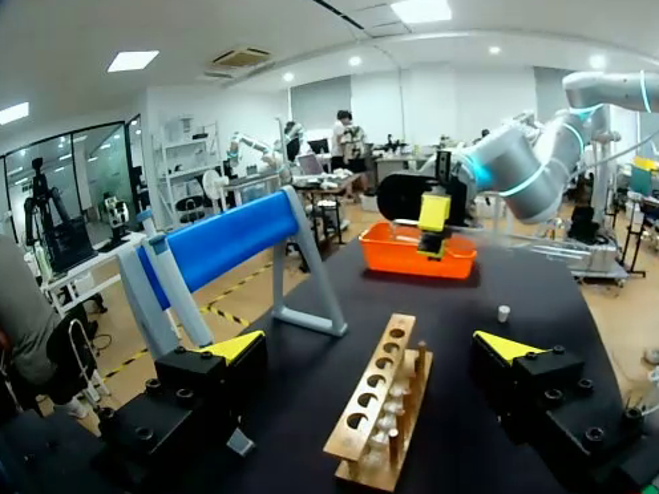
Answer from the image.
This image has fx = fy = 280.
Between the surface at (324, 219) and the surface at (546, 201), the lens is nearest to the surface at (546, 201).
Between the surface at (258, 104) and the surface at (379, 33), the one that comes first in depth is the surface at (379, 33).
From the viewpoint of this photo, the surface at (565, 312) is 0.4 m away.
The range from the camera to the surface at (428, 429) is 0.3 m.
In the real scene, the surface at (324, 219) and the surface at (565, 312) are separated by 2.7 m, point to point.
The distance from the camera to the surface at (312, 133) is 6.0 m.
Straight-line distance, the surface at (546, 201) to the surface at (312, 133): 6.2 m.
